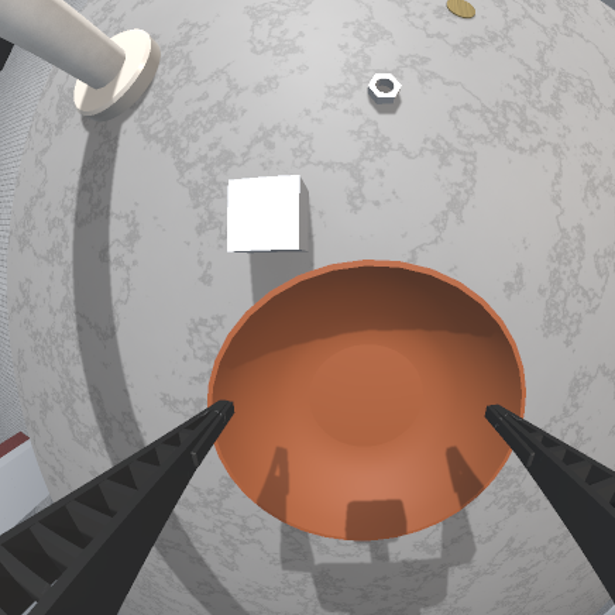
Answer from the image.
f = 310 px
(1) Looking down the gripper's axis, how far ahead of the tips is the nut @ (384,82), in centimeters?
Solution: 8.3 cm in the pointing direction.
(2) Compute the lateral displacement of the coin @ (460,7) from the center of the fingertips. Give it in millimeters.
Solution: My estimate is 89 mm right.
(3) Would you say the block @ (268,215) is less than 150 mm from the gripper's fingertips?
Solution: yep
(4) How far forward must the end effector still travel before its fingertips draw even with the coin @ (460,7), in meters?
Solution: That'd be 0.085 m.
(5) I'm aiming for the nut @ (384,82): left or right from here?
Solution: Right for the nut @ (384,82).
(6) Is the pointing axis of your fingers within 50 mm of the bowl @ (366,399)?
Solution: yep
